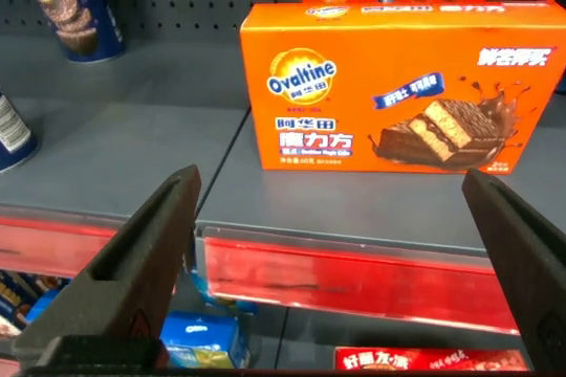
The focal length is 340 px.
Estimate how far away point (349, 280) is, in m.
0.230
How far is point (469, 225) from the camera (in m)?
0.235
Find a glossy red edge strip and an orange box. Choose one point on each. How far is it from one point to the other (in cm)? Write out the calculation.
Glossy red edge strip: at (377, 286), depth ≈ 22.8 cm
Orange box: at (403, 87), depth ≈ 22.6 cm
Difference across the image ≈ 13.3 cm
Depth difference = 22.8 − 22.6 = 0.2 cm
Straight-line distance = √(difference across the image² + depth difference²) = √(13.3² + 0.2²) = 13.3 cm
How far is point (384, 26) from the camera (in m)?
0.201
